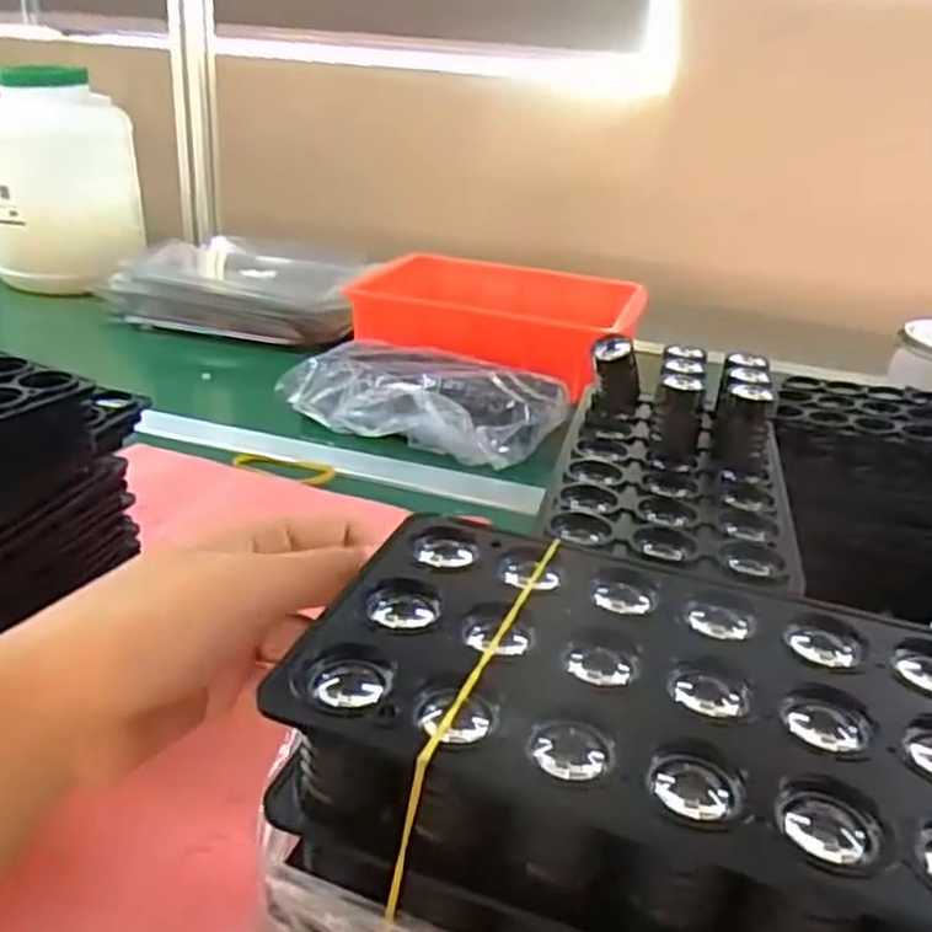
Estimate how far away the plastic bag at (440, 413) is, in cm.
76.2
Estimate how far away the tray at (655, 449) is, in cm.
38.8
